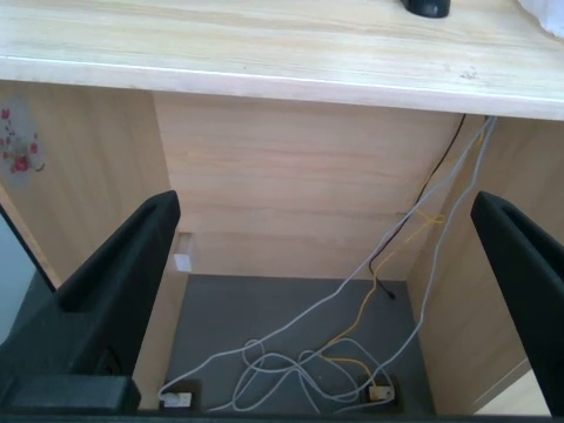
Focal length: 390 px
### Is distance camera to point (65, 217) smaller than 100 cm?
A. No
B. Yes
B

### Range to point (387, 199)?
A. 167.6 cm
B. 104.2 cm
B

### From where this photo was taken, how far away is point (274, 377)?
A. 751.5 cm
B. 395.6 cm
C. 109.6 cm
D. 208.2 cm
C

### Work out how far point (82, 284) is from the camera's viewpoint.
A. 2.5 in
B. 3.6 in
B

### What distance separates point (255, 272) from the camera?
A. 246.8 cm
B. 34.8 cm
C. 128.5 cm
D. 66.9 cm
C

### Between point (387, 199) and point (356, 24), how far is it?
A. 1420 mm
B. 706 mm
B

